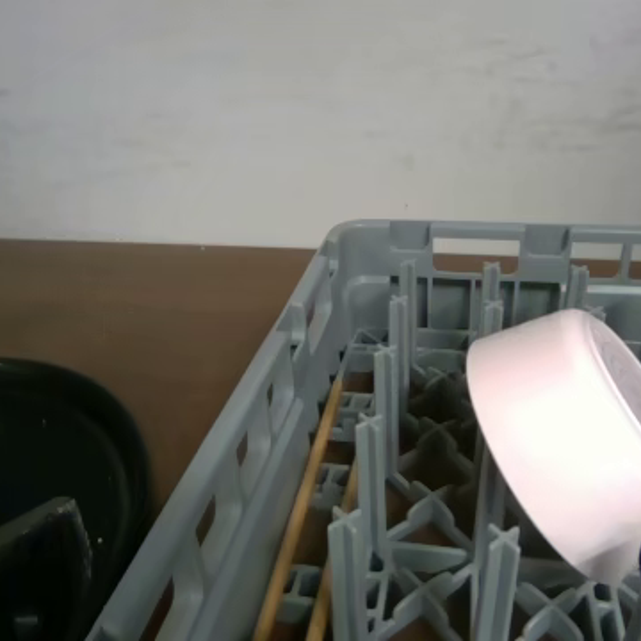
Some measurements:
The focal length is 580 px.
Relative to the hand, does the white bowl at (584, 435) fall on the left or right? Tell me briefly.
Should be right.
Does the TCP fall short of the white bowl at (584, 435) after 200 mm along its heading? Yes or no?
no
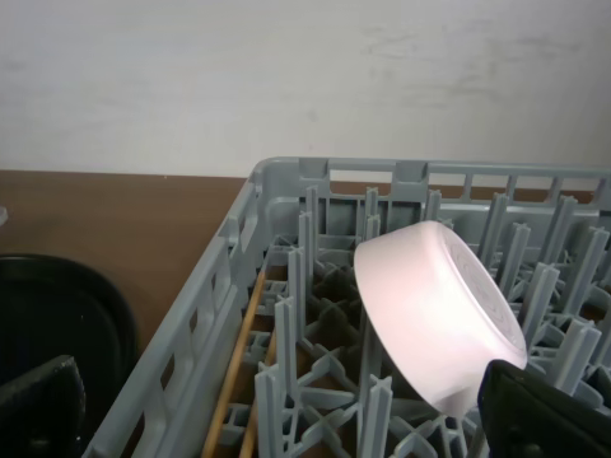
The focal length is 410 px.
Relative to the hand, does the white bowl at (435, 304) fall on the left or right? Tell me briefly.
Should be right.
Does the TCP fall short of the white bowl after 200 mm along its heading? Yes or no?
no
